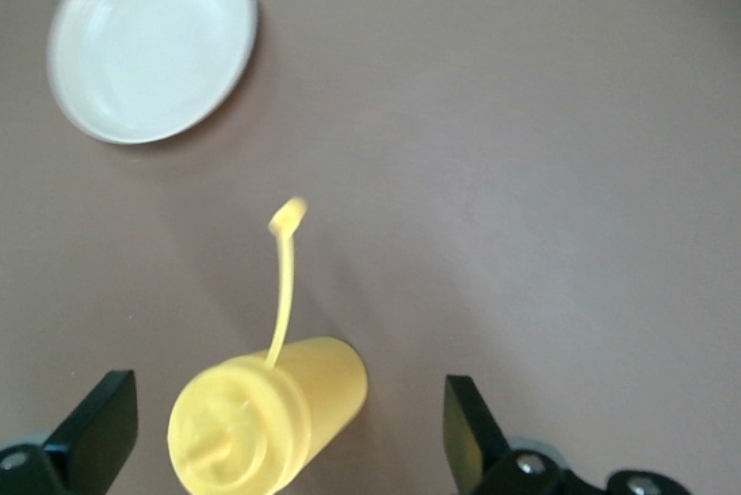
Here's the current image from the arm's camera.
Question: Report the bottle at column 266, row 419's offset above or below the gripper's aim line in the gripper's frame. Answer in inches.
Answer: 1.7 inches down.

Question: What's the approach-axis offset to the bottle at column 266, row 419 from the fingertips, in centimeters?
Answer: 5.5 centimeters.

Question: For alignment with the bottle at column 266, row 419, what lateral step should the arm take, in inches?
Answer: 0.6 inches left.

